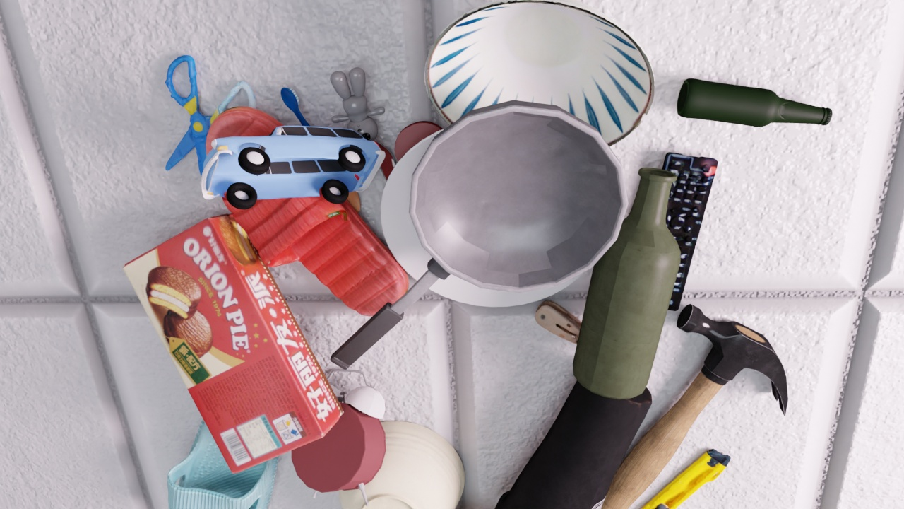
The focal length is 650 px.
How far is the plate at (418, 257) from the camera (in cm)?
60.3
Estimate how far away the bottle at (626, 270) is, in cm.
58.2
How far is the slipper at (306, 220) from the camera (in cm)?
61.4
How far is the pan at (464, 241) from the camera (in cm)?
59.0
